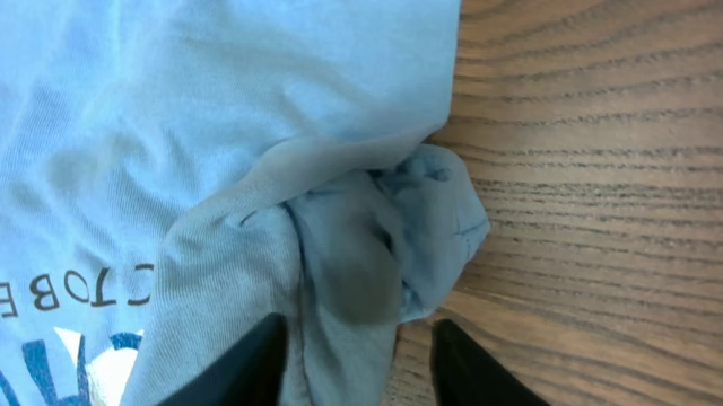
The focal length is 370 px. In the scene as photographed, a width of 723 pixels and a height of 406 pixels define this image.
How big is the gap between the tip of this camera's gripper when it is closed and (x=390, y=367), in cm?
4.4

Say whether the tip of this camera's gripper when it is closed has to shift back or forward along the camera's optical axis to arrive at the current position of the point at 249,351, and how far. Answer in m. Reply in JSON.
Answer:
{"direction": "back", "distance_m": 0.024}

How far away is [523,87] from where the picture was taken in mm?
126

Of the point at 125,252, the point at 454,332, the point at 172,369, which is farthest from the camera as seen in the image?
the point at 125,252

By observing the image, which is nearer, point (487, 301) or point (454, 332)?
point (454, 332)

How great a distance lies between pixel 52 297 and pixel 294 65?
5.23 inches

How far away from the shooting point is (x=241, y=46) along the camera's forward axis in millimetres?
136

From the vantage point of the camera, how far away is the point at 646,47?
4.60 inches

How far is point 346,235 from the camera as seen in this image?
0.387 ft

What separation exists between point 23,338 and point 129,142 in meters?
0.097

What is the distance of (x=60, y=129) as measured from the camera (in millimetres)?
147

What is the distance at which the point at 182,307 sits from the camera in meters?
0.111

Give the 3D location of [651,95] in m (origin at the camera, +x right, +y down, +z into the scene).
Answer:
(0.092, -0.035, 0.117)

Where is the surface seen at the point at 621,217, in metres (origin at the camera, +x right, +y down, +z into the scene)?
(0.084, 0.004, 0.119)

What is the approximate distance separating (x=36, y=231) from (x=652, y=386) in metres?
0.230

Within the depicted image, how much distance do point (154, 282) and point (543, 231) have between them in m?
0.128

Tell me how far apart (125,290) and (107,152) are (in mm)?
52

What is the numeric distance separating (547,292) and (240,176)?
11.4cm

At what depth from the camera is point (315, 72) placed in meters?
0.135

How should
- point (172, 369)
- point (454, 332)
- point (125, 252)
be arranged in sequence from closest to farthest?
point (454, 332)
point (172, 369)
point (125, 252)

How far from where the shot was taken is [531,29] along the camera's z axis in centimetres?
12.6

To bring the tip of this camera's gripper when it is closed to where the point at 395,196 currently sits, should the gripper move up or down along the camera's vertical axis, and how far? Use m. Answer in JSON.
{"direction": "up", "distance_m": 0.036}

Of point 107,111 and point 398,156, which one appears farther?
point 107,111

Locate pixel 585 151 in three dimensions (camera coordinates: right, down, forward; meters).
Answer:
(0.074, -0.017, 0.121)

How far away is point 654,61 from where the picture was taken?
116 mm

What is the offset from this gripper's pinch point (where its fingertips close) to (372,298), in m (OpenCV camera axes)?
(0.004, -0.003, 0.025)
